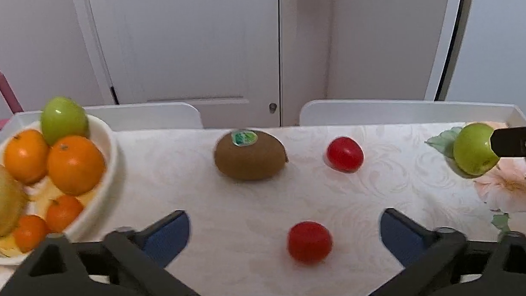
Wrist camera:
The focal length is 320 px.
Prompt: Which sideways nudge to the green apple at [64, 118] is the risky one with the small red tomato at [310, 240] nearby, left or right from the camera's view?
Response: right

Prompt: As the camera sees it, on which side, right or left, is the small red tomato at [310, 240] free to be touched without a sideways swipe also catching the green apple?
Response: right

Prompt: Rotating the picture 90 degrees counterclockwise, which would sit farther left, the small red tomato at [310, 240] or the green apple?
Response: the green apple

